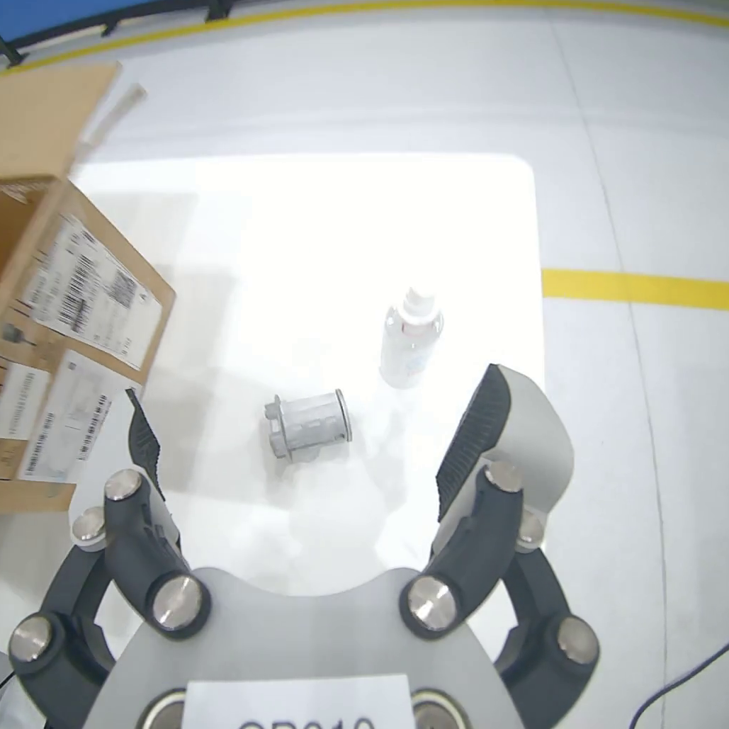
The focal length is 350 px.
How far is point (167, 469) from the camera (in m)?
0.313
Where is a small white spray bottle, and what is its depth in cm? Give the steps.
Position in the image: (409, 341)
Edge pixels: (383, 329), (434, 346)
Size in the image = sqrt((434 - 383)^2 + (346 - 329)^2) = 54 px
Physical size: about 3.6 cm
Depth = focal length * physical size / size in the image = 350 * 3.6 / 54 = 23.3 cm
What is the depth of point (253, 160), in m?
0.429
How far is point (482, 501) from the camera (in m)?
0.070
